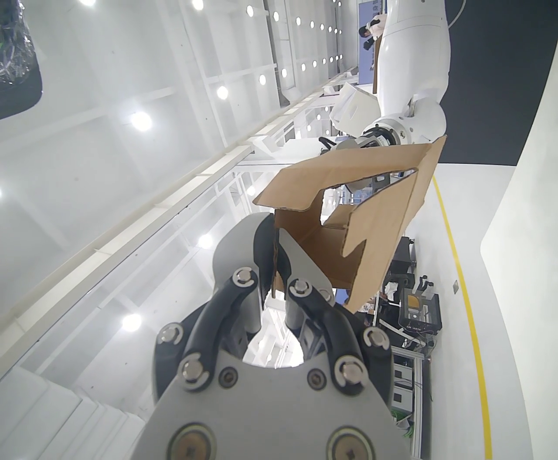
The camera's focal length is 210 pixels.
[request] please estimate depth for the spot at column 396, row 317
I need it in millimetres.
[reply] 2813 millimetres.
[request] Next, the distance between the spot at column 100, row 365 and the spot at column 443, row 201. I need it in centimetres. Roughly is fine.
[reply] My estimate is 700 centimetres.
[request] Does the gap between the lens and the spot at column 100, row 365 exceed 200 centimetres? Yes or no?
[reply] Yes.
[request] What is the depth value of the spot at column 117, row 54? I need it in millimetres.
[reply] Depth: 3665 millimetres.
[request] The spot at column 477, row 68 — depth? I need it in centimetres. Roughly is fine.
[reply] Roughly 68 centimetres from the viewpoint.
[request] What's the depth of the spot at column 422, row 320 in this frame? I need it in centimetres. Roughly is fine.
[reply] Looks like 238 centimetres.
